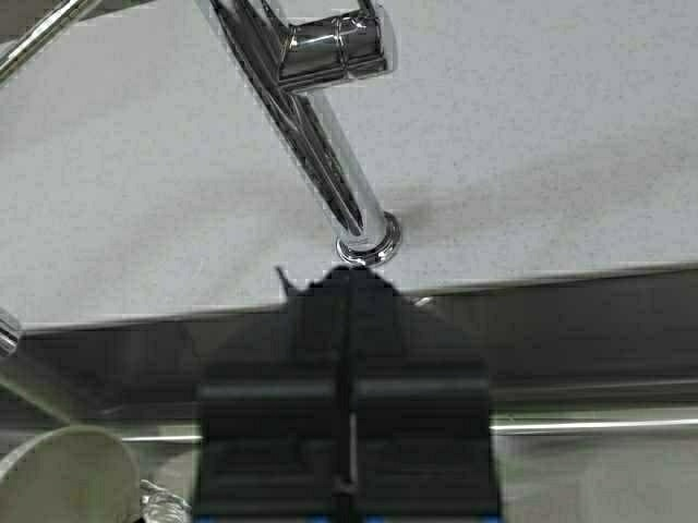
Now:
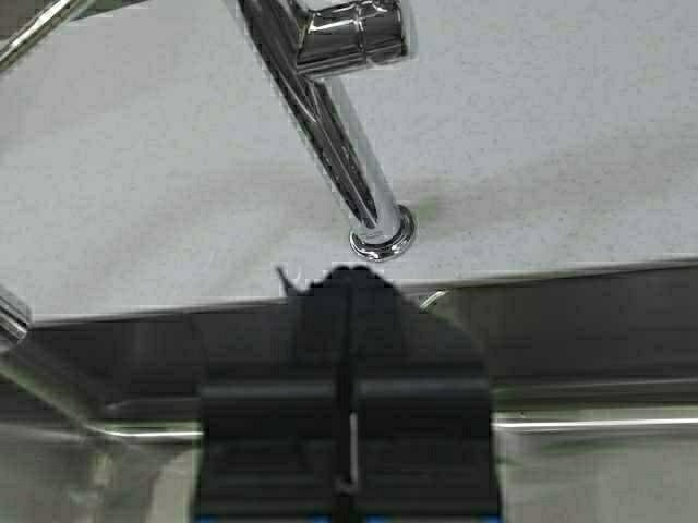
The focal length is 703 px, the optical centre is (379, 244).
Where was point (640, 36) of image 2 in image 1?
[622, 43]
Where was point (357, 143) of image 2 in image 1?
[339, 151]
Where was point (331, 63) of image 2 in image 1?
[313, 77]
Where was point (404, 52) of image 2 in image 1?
[384, 67]
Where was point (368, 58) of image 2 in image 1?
[349, 73]
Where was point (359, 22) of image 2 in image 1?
[339, 37]
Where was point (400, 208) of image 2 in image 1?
[386, 216]
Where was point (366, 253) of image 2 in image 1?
[354, 260]
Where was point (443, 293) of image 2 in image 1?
[428, 300]
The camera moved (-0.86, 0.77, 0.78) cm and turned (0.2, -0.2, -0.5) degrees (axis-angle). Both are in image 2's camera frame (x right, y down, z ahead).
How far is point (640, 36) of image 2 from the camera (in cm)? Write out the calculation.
Same point in image 1: (622, 43)
Lens distortion: small
Without the rotation = (622, 43) rotated by (-0.2, 0.2, 0.5) degrees = (626, 48)
Parallax in x = 626 - 640 = -14 px
Pixels from centre = 626 - 379 = 247 px
Depth = (focal length * move right - pixels from centre * move ahead) / parallax = (703 * (-0.86) - 247 * 0.78) / (-14) = (-604.58 - 192.66) / (-14) = -797.24 / (-14) = 56.9 cm
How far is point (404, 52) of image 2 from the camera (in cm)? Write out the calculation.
Same point in image 1: (384, 67)
Lens distortion: small
Without the rotation = (384, 67) rotated by (-0.2, 0.2, 0.5) degrees = (388, 70)
Parallax in y = 70 - 52 = 18 px
Pixels from centre = 70 - 244 = -174 px
Depth = (focal length * move down - pixels from centre * move ahead) / parallax = (703 * 0.77 - (-174) * 0.78) / 18 = (541.31 - (-135.72)) / 18 = 677.03 / 18 = 37.6 cm
